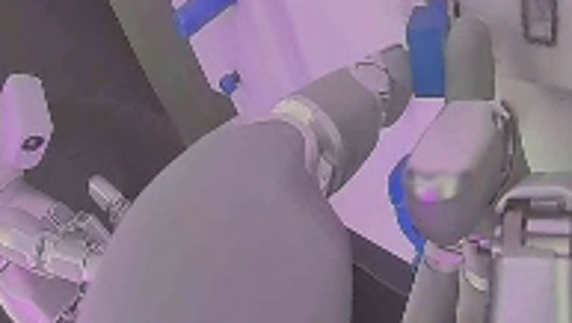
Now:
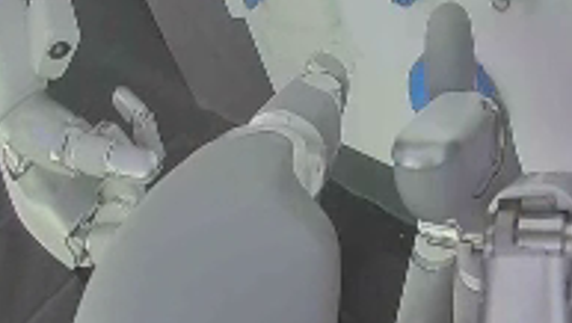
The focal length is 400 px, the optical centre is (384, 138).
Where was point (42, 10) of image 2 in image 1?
[15, 102]
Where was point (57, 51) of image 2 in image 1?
[31, 144]
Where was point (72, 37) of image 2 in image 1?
[45, 130]
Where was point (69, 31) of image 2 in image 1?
[42, 124]
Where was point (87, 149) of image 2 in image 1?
[63, 256]
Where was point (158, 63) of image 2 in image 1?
[150, 101]
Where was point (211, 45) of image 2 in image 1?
[197, 107]
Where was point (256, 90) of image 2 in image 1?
hidden
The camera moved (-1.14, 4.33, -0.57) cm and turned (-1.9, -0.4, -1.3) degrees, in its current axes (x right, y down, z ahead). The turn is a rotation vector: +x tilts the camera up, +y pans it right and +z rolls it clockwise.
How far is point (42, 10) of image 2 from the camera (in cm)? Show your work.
Same point in image 1: (15, 102)
Lens distortion: too large to triangulate
Depth by eye ≈ 22.4 cm
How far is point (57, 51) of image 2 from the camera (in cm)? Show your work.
Same point in image 1: (31, 144)
Lens distortion: too large to triangulate
Depth by eye ≈ 23.2 cm
